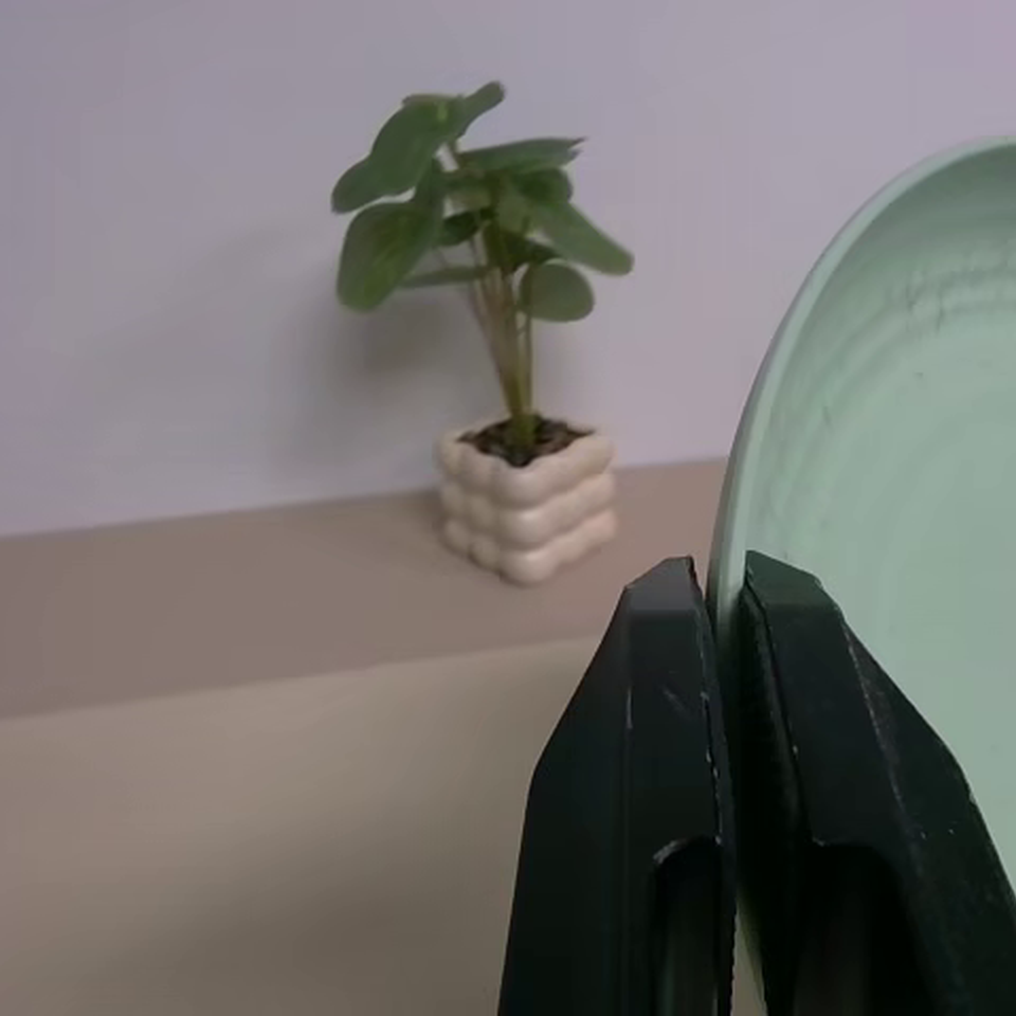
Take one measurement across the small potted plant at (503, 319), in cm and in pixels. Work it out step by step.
Real size ≈ 28.4 cm
Edges: (407, 98), (601, 542)
Size in the image = √((601 − 407)² + (542 − 98)²) = 485 px
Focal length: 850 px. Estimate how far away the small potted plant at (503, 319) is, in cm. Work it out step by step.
Distance = focal length × real size / size in the image = 850 × 28.4 / 485 = 49.8 cm
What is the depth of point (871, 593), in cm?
12.6
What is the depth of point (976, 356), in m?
0.147
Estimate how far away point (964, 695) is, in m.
0.127
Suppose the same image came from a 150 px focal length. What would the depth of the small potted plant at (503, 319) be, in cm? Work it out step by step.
Distance = focal length × real size / size in the image = 150 × 28.4 / 485 = 8.8 cm
